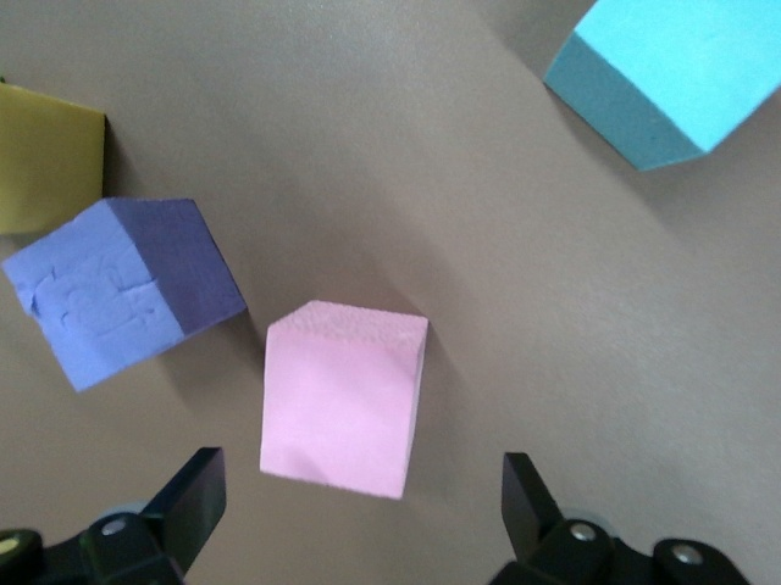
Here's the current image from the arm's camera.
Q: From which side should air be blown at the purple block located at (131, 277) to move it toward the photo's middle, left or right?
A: left
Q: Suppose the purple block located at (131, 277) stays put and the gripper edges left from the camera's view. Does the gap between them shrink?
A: yes
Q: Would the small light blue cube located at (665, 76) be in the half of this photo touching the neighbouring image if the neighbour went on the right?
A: yes
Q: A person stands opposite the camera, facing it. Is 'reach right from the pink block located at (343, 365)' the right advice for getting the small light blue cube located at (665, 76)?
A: no
